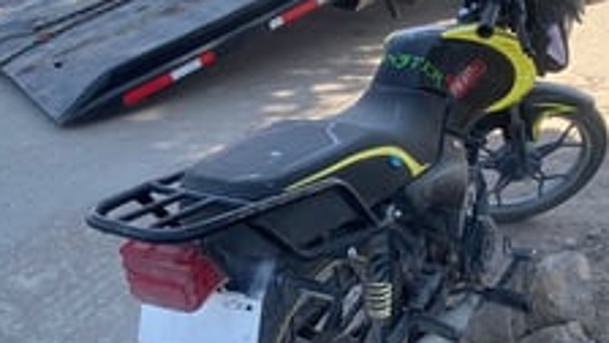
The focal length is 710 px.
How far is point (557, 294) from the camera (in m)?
2.650
